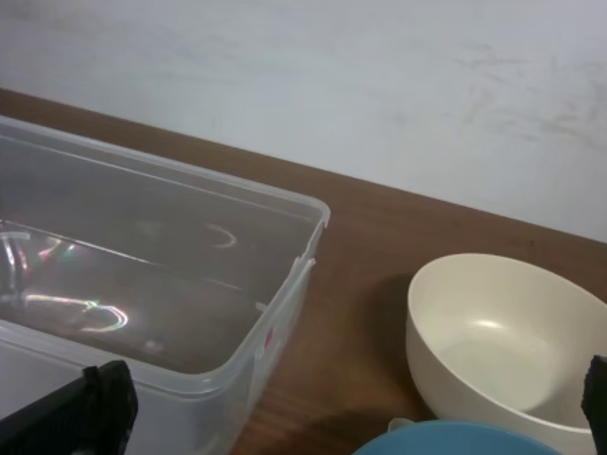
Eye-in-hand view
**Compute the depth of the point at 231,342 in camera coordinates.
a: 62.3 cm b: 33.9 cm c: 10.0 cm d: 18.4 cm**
b

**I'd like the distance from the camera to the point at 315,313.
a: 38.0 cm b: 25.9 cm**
a

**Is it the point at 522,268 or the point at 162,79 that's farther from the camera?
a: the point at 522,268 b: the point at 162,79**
b

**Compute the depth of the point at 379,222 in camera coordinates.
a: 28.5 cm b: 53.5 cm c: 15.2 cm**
b

